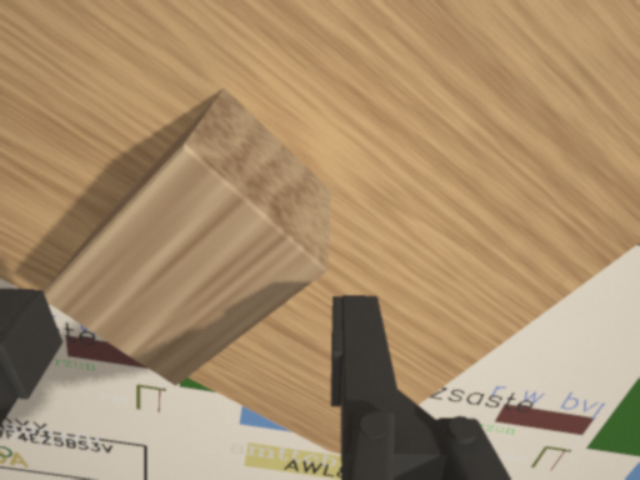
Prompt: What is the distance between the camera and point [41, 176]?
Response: 18.3 centimeters.

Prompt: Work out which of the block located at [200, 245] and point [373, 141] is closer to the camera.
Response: The block located at [200, 245].

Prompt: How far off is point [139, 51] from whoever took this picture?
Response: 15.9 centimeters.

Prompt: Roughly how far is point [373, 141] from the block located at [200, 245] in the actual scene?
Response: 7.1 centimeters.

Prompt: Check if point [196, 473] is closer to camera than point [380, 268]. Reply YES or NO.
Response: NO.

